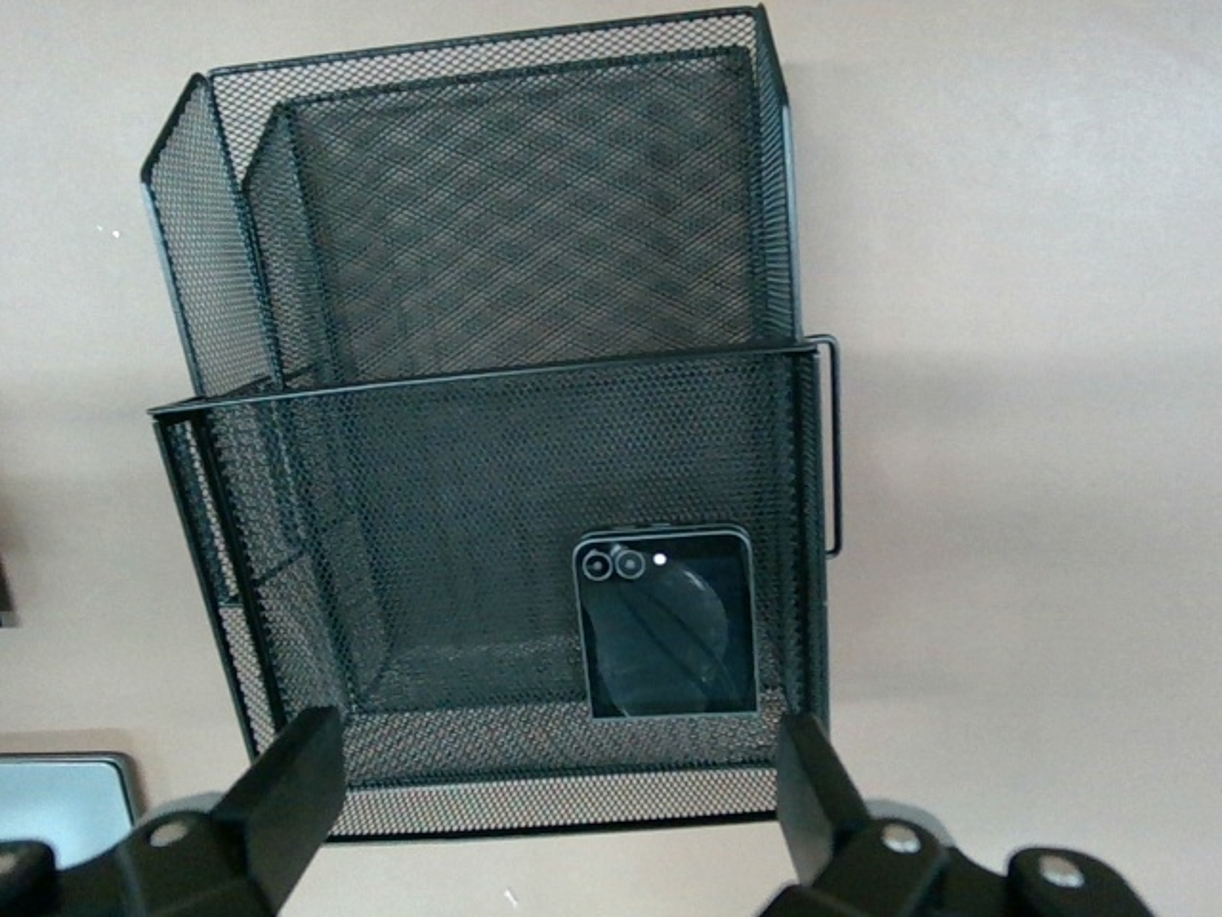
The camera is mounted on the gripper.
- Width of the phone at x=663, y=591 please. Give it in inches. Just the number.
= 2.8
